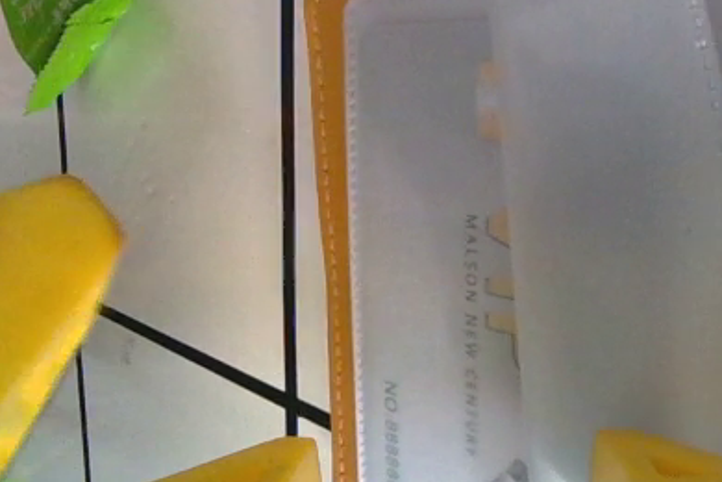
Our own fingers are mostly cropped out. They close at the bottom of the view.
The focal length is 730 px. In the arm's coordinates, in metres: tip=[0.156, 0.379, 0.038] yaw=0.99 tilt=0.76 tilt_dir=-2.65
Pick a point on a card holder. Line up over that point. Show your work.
Card holder: pixel (400, 215)
Where the gripper would land: (530, 427)
Gap right in the image ~ -0.023 m
Gap up in the image ~ 0.029 m
Image right, in the arm's axes = (cos(yaw), sin(yaw)) = (cos(0.99), sin(0.99)) = (0.549, 0.836)
Image up, in the arm's axes = (-sin(yaw), cos(yaw)) = (-0.836, 0.549)
Move = gap right * image right + gap up * image up = -0.023 * (0.549, 0.836) + 0.029 * (-0.836, 0.549) = (-0.037, -0.003) m
New position = tip + move = (0.156, 0.379) + (-0.037, -0.003) = (0.119, 0.376) m
Length of the move = sqrt((-0.037)**2 + (-0.003)**2) = 0.037 m
Already lined up (within 0.02 m)? 0.037 >= 0.02, so no
